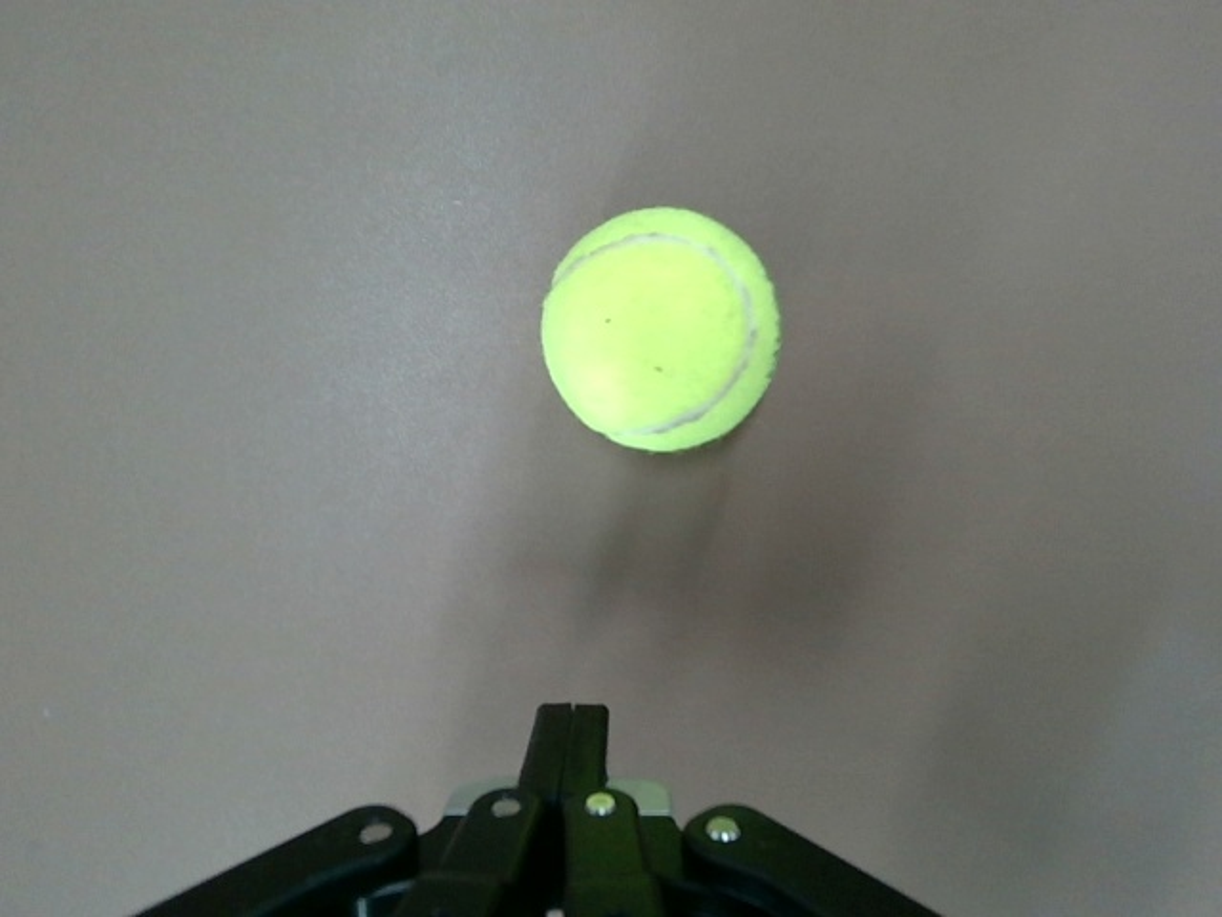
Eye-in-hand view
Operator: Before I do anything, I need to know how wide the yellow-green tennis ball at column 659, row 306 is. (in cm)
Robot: Close to 6.3 centimetres.
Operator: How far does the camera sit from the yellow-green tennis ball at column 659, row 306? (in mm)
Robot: Somewhere near 186 millimetres.
